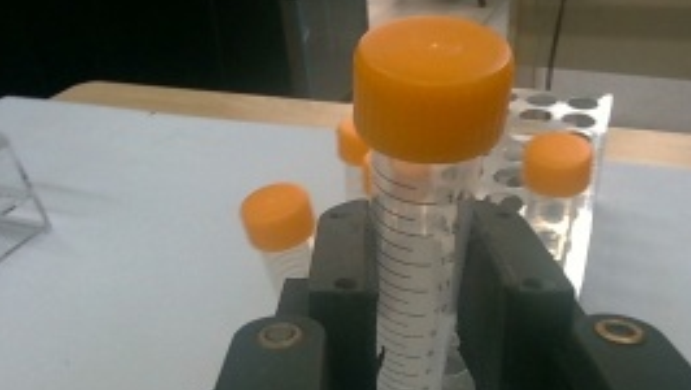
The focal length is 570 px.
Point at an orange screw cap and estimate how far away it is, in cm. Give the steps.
Pixel: (557, 149)
Opposite edges: (523, 165), (590, 165)
Span in the image = 590 - 523 = 67 px
Actual span ≈ 1.9 cm
Depth = focal length · actual span / span in the image = 570 · 1.9 / 67 = 16.2 cm
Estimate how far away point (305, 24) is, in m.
1.644
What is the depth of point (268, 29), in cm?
151.6
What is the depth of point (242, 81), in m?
1.546
